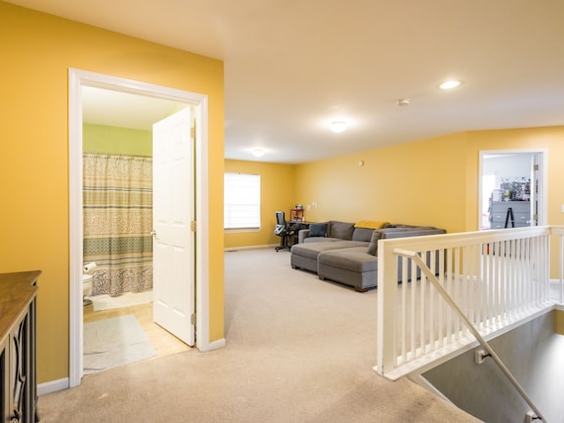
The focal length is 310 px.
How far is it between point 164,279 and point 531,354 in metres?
3.90

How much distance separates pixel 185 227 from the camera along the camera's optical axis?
102 inches

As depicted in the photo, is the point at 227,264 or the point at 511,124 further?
the point at 227,264

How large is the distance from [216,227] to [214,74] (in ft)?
4.03

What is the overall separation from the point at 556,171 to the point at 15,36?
6.22 m

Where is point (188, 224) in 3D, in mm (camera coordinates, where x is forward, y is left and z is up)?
(2546, 764, -106)

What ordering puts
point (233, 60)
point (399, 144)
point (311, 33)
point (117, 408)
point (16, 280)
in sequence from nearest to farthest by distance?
point (16, 280) → point (117, 408) → point (311, 33) → point (233, 60) → point (399, 144)

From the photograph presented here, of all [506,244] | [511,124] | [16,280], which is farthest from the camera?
[511,124]

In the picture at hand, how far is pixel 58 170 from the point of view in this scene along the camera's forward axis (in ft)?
6.37

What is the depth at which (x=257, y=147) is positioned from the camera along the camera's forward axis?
6.35m

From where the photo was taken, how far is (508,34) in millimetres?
2111

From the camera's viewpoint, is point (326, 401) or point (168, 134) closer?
point (326, 401)

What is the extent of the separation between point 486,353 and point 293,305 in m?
1.89

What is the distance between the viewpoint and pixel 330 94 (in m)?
3.32

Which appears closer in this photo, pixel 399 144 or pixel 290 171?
pixel 399 144

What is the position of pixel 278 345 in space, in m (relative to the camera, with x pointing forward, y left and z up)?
(2.61, 0.03, -1.12)

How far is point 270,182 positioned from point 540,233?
6.16 metres

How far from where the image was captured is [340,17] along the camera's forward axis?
193cm

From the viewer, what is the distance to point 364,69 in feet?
8.85

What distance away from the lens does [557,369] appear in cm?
376

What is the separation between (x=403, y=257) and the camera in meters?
2.16

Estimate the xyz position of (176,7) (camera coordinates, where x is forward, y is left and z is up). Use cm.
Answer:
(183, 62, 120)

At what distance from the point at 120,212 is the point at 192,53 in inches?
105
